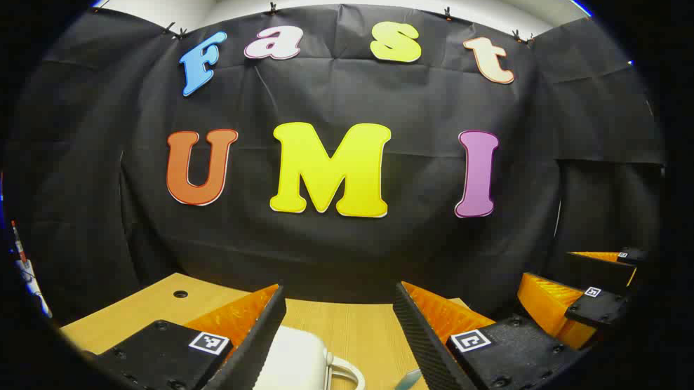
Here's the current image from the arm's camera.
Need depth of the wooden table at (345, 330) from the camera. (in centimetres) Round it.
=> 48
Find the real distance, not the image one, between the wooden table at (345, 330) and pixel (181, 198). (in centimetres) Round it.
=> 68
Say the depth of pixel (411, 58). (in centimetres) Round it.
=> 59
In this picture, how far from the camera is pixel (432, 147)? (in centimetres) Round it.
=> 61
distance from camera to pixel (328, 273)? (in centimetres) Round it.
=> 62
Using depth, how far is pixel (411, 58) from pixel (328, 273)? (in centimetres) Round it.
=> 83
